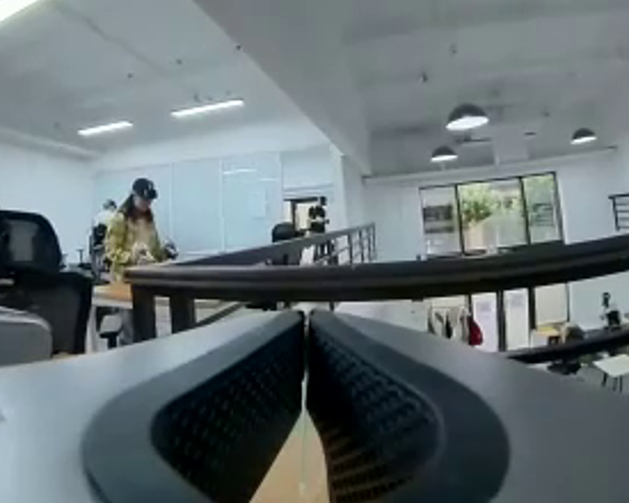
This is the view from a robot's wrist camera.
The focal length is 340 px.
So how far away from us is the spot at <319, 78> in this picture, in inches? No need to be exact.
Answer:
around 117 in
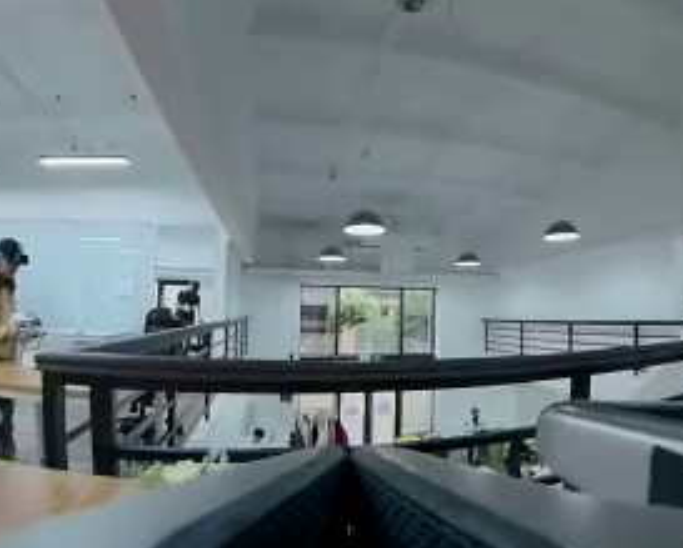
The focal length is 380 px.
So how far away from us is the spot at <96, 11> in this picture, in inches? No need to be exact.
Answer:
around 109 in
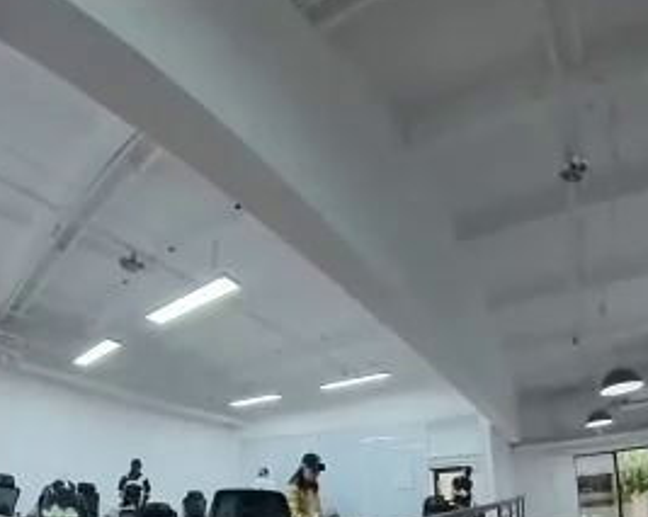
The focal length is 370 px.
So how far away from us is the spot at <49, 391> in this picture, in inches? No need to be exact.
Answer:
around 197 in
